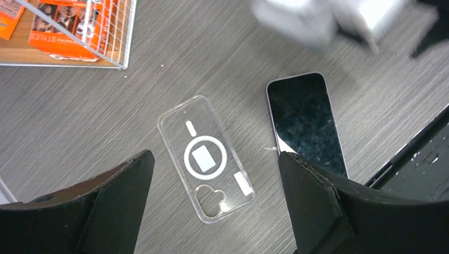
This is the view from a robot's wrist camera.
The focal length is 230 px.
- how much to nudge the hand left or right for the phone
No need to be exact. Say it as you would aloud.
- Right by ten centimetres.
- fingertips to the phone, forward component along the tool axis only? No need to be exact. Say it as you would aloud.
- Nine centimetres.
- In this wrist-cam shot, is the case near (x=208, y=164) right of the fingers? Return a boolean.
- False
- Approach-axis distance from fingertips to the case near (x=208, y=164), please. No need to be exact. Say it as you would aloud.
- Seven centimetres.
